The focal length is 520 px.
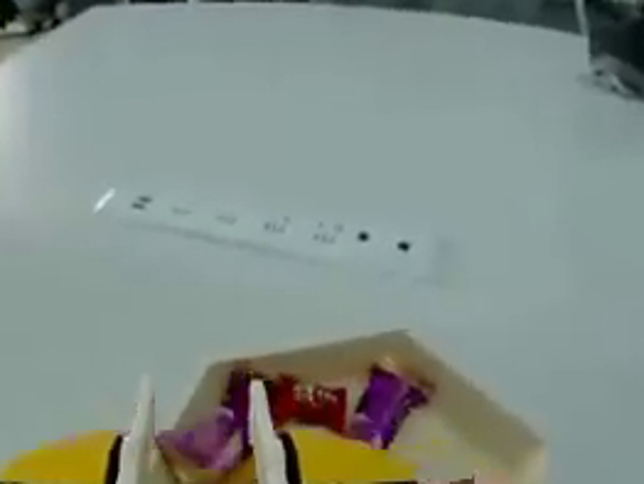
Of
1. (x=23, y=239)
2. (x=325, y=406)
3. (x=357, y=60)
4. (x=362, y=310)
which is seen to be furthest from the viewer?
(x=357, y=60)

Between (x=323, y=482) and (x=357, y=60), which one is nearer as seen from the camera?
(x=323, y=482)

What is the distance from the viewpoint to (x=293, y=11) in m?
0.852

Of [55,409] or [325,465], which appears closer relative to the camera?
[325,465]

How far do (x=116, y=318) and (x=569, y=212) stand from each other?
38.6 centimetres

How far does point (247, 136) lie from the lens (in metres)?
0.530

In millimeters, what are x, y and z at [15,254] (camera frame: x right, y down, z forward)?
(-262, 15, 395)

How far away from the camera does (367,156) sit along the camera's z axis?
0.501 metres

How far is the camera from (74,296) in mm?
363

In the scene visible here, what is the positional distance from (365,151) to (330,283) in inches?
7.03

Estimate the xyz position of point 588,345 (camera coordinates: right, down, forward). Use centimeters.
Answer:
(19.1, 7.4, 32.9)

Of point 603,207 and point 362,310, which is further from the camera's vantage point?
point 603,207

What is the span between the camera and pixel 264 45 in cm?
72.5

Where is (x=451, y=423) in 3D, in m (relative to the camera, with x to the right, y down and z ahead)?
(0.078, 0.104, 0.283)

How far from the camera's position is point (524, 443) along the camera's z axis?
0.254 m

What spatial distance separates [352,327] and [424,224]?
0.122 m

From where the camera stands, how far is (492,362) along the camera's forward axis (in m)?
0.324

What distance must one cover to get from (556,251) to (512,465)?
199 mm

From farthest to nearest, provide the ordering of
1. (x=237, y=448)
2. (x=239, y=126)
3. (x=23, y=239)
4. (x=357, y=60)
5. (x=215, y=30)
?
(x=215, y=30) > (x=357, y=60) > (x=239, y=126) > (x=23, y=239) > (x=237, y=448)

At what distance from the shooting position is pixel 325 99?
59.0 centimetres

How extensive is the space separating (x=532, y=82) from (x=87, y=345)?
1.977 feet

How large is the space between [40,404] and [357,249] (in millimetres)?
256

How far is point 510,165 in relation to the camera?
0.486 meters
